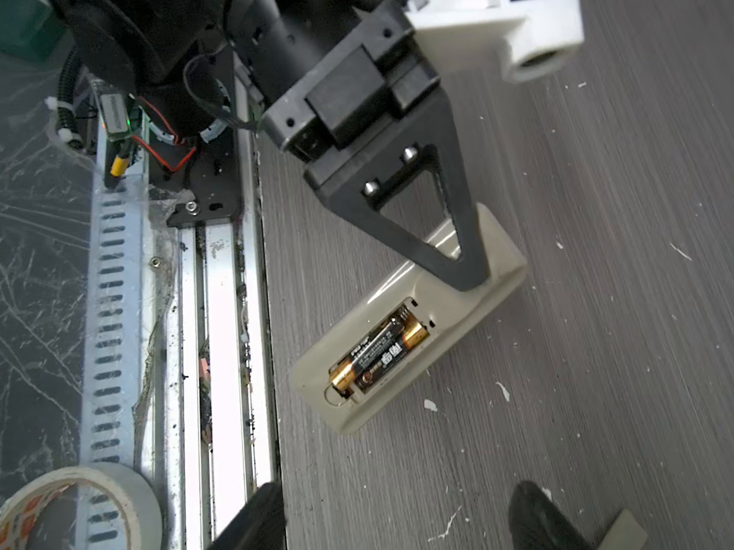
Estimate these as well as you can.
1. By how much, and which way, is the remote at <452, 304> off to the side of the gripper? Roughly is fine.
About 3 cm right.
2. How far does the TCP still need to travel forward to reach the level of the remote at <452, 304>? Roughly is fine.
The remote at <452, 304> is 11 cm ahead.
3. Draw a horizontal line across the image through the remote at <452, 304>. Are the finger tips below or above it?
In the image, the finger tips are below the remote at <452, 304>.
